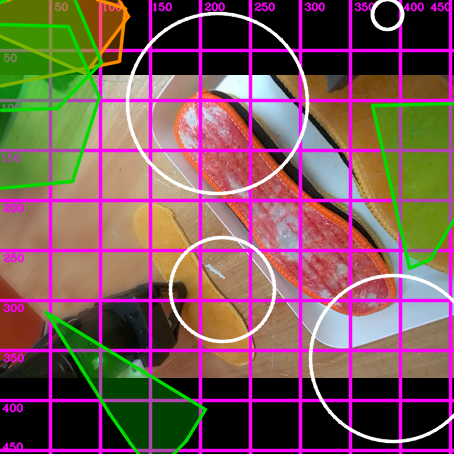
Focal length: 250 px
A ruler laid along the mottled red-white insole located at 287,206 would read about 23.7 cm.
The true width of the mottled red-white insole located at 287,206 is 6.3 cm.
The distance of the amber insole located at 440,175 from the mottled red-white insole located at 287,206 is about 9.7 cm.
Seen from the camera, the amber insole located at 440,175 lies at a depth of 16.4 cm.
